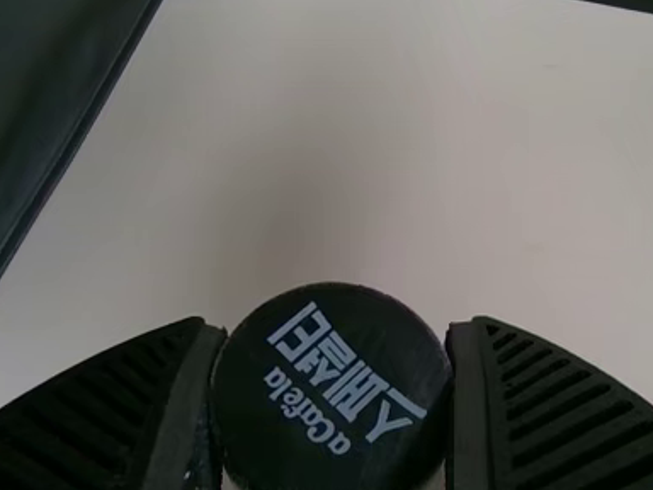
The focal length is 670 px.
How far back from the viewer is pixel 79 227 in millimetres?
295

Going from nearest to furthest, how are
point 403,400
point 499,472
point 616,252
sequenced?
point 499,472, point 403,400, point 616,252

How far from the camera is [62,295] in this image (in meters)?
0.282

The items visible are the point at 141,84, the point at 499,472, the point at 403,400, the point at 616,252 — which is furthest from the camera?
the point at 141,84

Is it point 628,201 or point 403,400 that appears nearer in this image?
point 403,400

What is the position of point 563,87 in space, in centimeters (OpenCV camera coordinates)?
(11.2, -7.4, 30.9)

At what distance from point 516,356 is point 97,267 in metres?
0.217

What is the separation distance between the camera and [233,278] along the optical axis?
0.279 meters

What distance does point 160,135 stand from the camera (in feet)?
1.028

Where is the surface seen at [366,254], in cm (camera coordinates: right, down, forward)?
(1.7, 0.4, 27.9)

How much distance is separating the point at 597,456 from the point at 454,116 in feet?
0.783

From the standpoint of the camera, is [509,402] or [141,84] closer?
[509,402]

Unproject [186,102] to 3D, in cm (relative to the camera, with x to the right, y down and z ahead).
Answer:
(-6.5, -6.6, 32.0)

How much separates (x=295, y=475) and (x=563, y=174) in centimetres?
22.7

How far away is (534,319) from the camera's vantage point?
0.260 metres

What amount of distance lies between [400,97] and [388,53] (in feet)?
0.088

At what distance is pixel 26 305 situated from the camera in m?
0.281

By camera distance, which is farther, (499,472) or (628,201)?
(628,201)

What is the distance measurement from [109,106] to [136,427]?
0.254 metres

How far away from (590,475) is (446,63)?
26.7 centimetres

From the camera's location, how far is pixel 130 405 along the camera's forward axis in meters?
0.101

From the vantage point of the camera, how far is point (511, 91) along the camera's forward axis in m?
0.310

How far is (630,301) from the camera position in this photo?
0.260m
